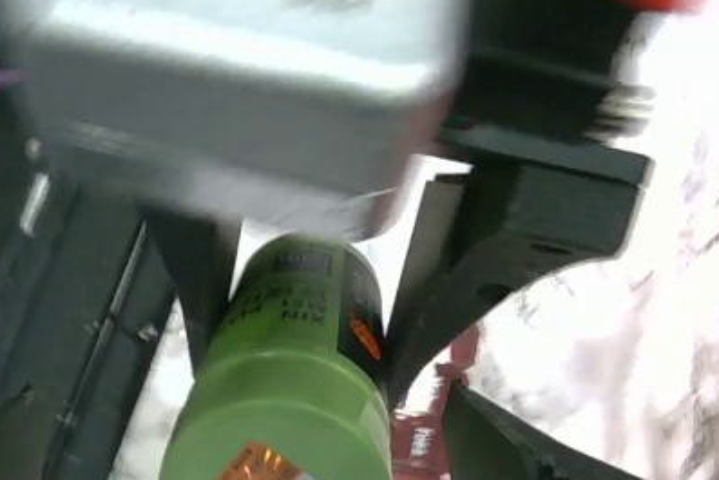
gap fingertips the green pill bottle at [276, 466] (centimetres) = 1.4
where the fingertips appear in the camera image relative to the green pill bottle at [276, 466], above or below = above
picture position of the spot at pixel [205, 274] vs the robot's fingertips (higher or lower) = higher
